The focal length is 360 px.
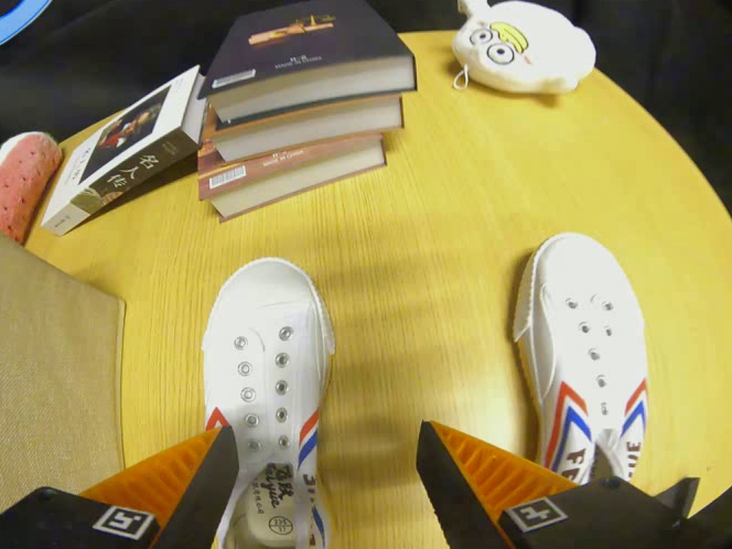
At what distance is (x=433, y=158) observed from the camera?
1.073 ft

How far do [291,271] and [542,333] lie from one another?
0.164m

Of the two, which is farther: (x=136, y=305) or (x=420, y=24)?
(x=420, y=24)

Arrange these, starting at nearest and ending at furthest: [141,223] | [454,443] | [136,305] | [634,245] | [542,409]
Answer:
1. [454,443]
2. [542,409]
3. [634,245]
4. [136,305]
5. [141,223]

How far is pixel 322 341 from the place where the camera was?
21.4 cm

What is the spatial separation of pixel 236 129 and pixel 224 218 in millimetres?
103

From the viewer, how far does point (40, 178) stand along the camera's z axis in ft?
1.322

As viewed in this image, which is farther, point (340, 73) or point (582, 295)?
point (340, 73)

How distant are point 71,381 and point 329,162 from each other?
11.94 inches

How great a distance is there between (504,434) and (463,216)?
0.640 ft

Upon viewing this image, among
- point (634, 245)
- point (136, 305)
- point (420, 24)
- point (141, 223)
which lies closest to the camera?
point (634, 245)

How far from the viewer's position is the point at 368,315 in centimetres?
26.1

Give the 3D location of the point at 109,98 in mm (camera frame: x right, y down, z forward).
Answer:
(-533, -448, 542)

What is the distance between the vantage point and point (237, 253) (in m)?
0.302

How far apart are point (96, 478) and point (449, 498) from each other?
0.883ft

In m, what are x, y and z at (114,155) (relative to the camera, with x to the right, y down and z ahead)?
(-0.280, -0.160, 0.318)

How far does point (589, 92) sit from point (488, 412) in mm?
478

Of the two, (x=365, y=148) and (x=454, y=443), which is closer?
(x=454, y=443)

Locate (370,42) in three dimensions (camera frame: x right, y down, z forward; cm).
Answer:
(1.0, -21.7, 23.8)

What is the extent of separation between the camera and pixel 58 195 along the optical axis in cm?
34.4

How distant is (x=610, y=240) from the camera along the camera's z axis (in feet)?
0.861

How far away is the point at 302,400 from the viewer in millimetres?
191

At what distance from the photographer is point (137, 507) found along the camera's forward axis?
0.218 ft
